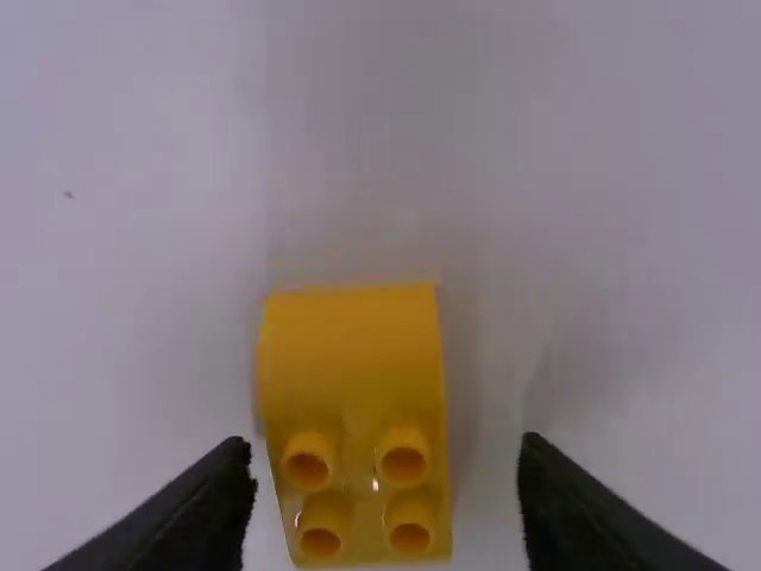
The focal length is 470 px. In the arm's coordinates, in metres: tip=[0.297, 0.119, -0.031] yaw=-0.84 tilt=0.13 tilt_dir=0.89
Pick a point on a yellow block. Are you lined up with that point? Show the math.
Yellow block: at (354, 370)
Where the gripper would land: (385, 461)
Offset right in the picture ≈ -0.004 m
Offset up in the picture ≈ 0.027 m
Picture right, in the arm's axes = (cos(yaw), sin(yaw)) = (cos(-0.84), sin(-0.84)) = (0.667, -0.745)
Picture up, in the arm's axes = (-sin(yaw), cos(yaw)) = (0.745, 0.667)
Move = offset right × picture right + offset up × picture up = -0.004 × (0.667, -0.745) + 0.027 × (0.745, 0.667) = (0.017, 0.021) m
New position = tip + move = (0.297, 0.119) + (0.017, 0.021) = (0.314, 0.140) m
Length of the move = √(0.017² + 0.021²) = 0.027 m
Lined up (within 0.02 m)? 0.027 ≥ 0.02, so no
